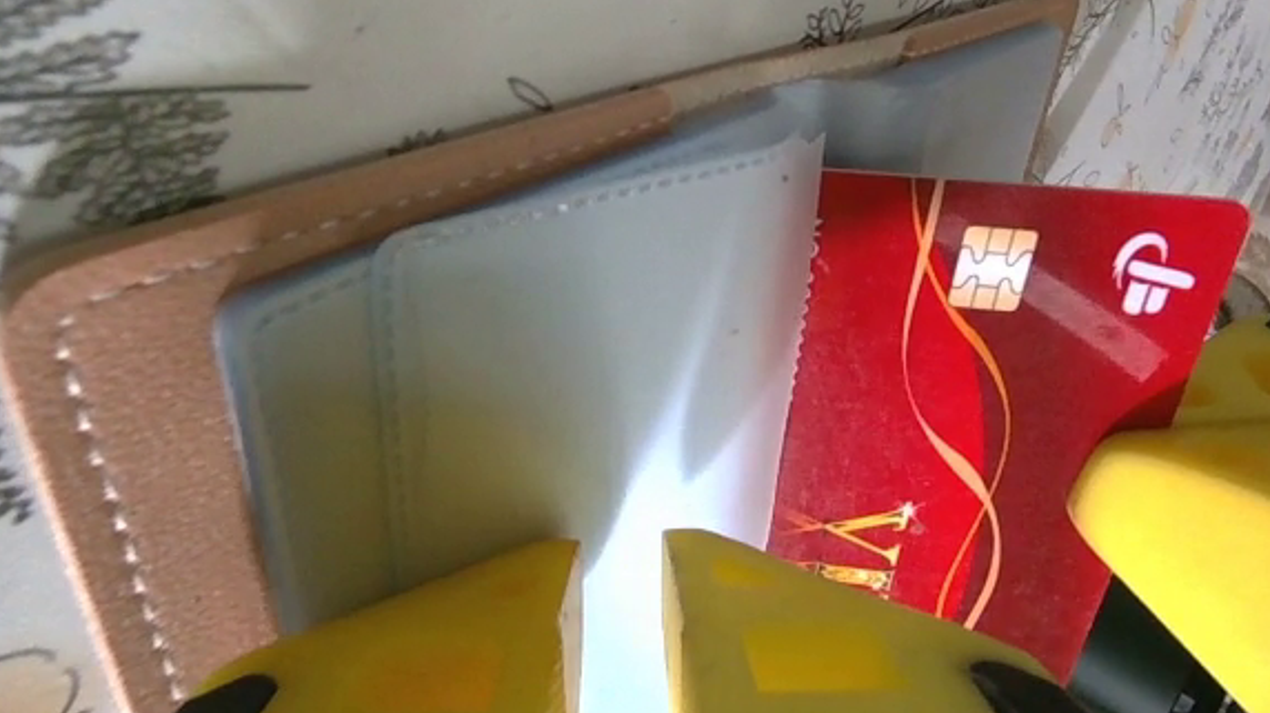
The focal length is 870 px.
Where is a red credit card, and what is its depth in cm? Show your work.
Position in the image: (993, 325)
Opposite edges: (808, 304), (1119, 429)
Span in pixels = sqrt((1119 - 808)**2 + (429 - 304)**2) = 335 px
Real span ~ 4.3 cm
Depth = focal length * real span / span in pixels = 870 * 4.3 / 335 = 11.2 cm
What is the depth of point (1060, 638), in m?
0.125
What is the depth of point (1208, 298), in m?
0.101
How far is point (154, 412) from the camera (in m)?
0.060
